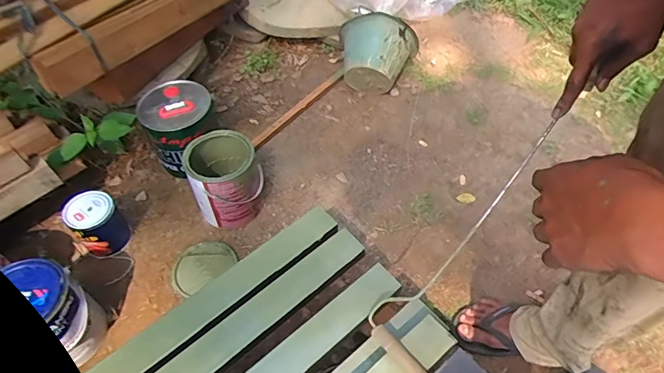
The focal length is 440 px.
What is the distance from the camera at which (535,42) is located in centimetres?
160.7

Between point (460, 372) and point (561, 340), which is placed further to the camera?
point (561, 340)

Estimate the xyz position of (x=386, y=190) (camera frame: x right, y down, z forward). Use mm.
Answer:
(149, 11, 1190)

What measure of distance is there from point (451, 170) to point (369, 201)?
26.1cm

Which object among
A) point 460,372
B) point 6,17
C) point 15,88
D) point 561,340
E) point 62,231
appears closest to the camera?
point 460,372

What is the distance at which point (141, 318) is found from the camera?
990 mm

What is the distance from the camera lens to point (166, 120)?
1.102 metres

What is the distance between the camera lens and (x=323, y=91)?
4.676ft

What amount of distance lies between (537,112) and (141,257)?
4.061 feet

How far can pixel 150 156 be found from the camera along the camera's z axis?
126.9 cm

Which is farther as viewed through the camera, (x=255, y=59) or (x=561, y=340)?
(x=255, y=59)

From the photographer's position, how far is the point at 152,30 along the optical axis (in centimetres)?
110.1

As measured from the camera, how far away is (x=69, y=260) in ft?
3.585

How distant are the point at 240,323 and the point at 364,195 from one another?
581 mm

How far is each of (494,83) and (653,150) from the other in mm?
1043

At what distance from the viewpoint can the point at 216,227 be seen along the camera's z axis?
1107 mm

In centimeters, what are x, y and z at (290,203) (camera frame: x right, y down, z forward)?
(-11.0, 4.6, 116.5)

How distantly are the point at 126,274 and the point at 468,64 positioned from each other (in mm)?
1286

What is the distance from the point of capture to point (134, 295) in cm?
101.1

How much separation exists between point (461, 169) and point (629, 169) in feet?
3.131

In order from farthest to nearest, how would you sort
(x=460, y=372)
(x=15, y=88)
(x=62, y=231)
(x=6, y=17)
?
(x=15, y=88) > (x=62, y=231) > (x=6, y=17) > (x=460, y=372)

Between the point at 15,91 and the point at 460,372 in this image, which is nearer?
the point at 460,372

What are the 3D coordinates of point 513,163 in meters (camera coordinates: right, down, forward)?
(0.521, -0.065, 1.250)
